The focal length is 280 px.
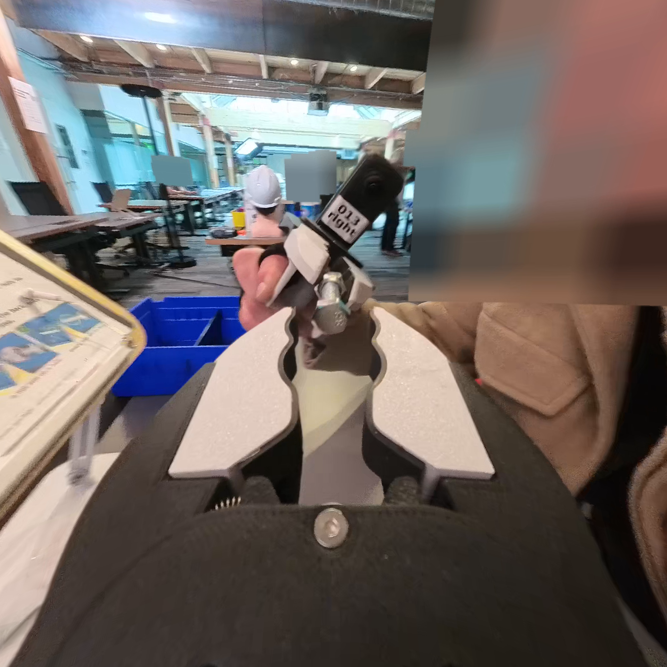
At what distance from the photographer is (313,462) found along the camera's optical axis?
37.0cm

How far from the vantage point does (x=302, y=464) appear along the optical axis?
358 millimetres

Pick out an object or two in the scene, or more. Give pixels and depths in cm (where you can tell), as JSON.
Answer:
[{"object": "framed instruction sheet", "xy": [54, 343], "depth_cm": 24.5}, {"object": "blue divided bin", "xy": [173, 346]}, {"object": "silver bolt", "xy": [331, 306], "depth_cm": 13.4}]

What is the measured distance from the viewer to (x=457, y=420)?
0.073 metres

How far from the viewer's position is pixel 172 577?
0.043m

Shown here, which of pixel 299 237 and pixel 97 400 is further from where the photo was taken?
pixel 97 400

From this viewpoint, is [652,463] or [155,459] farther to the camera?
[652,463]

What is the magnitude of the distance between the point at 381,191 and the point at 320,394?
34.1cm

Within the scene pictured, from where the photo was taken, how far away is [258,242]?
5.442ft

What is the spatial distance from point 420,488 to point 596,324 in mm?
292

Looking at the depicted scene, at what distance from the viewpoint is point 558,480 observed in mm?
60

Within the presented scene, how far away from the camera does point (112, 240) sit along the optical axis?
9.430 ft

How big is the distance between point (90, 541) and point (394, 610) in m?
0.054

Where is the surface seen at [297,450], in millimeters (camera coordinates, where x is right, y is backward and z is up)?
(-10, -75, -31)

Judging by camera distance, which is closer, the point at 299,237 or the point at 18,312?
the point at 299,237

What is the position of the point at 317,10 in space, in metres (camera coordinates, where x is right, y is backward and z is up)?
(-0.171, -3.034, 3.501)

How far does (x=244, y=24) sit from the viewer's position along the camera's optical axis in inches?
120.60

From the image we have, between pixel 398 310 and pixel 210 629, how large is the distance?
0.427 m
